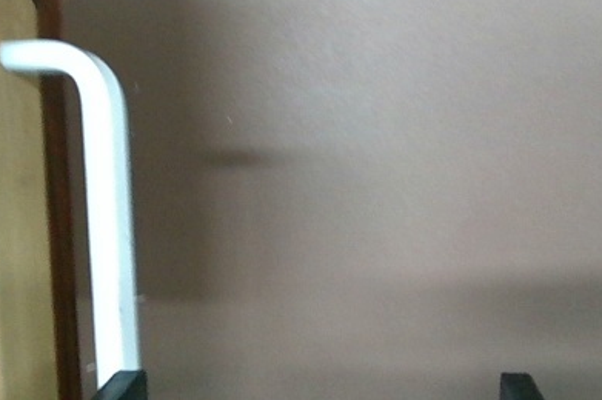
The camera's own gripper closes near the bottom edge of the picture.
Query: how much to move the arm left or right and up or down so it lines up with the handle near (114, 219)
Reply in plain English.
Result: 0.063 m left and 0.044 m up should do it.
